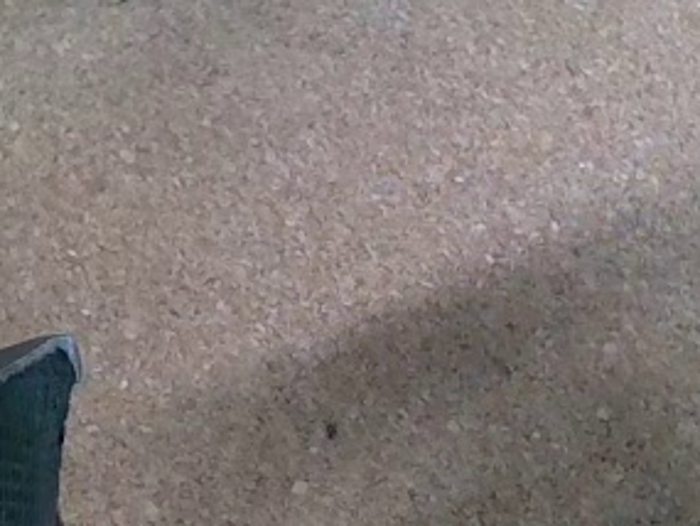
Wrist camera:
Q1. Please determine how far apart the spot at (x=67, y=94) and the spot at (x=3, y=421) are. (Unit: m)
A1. Roughly 0.174 m.

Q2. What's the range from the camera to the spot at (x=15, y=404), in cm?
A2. Roughly 8.4 cm.

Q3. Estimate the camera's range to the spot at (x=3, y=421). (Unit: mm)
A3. Roughly 80 mm.

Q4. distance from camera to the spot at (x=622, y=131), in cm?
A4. Roughly 23.9 cm.

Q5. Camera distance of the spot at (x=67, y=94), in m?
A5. Roughly 0.240 m.

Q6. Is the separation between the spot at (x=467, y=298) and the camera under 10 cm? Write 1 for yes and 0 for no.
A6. 0

